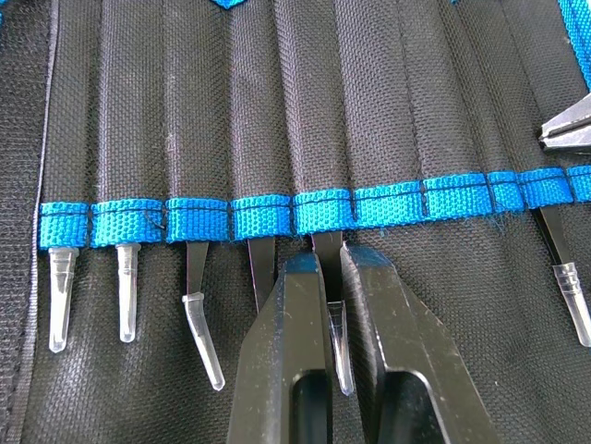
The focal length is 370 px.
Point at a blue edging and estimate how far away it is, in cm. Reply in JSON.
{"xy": [471, 194], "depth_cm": 10.2}
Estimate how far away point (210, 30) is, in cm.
11.8
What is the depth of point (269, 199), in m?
0.10
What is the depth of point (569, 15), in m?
0.12
